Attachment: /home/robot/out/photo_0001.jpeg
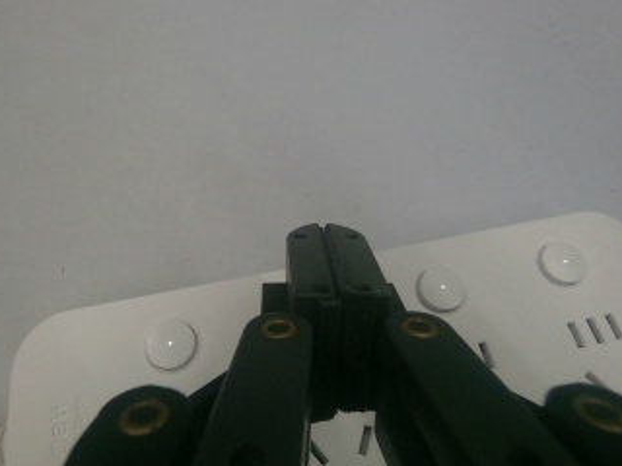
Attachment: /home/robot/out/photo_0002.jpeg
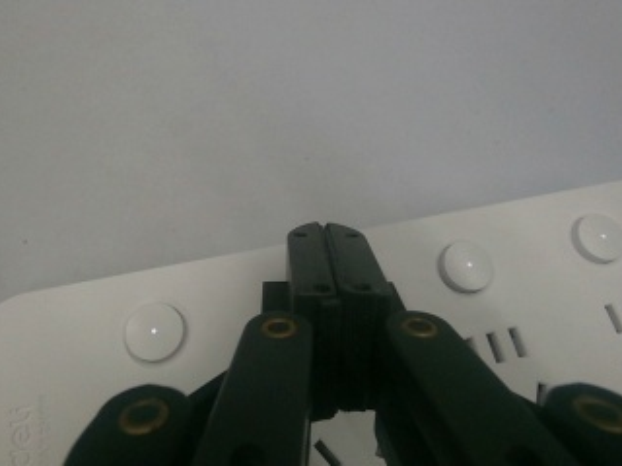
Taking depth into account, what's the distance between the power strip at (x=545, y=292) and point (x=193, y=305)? 9.5 centimeters
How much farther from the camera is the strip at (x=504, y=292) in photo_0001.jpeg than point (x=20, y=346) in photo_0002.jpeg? 4.2 centimeters
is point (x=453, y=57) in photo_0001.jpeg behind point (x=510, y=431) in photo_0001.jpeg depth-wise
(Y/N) Y
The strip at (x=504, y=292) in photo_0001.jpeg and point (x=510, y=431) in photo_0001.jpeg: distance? 9.5 centimeters
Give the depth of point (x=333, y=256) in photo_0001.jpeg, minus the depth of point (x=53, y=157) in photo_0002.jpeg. -6.0 centimeters
